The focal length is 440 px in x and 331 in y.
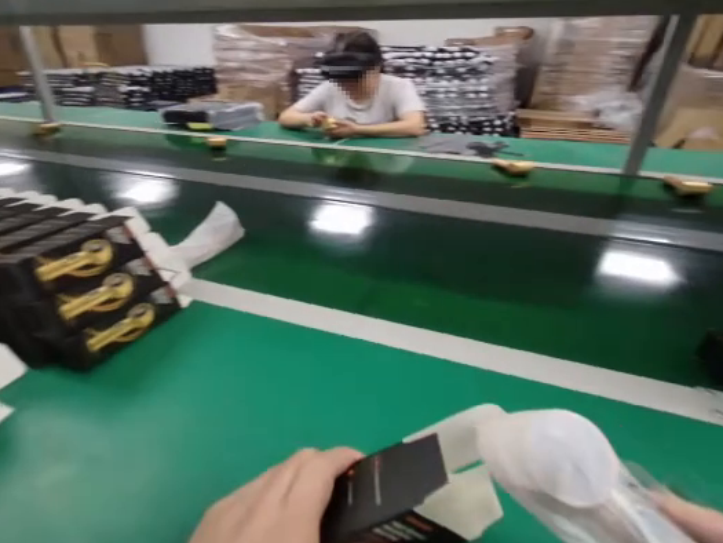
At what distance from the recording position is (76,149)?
1.527m

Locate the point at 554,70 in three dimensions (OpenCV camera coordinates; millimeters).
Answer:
(2054, -2784, 4079)

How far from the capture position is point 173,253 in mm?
549

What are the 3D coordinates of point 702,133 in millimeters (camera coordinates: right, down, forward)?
(2487, -1311, 2938)

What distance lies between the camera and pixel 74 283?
413 millimetres

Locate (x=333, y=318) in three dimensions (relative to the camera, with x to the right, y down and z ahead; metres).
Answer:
(-0.030, 0.063, 0.504)

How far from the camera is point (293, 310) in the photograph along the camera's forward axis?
51.8cm

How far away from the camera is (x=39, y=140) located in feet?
4.643

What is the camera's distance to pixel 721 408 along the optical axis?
0.421 m

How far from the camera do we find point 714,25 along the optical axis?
295.7 centimetres

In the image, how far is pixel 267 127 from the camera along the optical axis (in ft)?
4.870

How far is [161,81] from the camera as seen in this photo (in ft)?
16.168
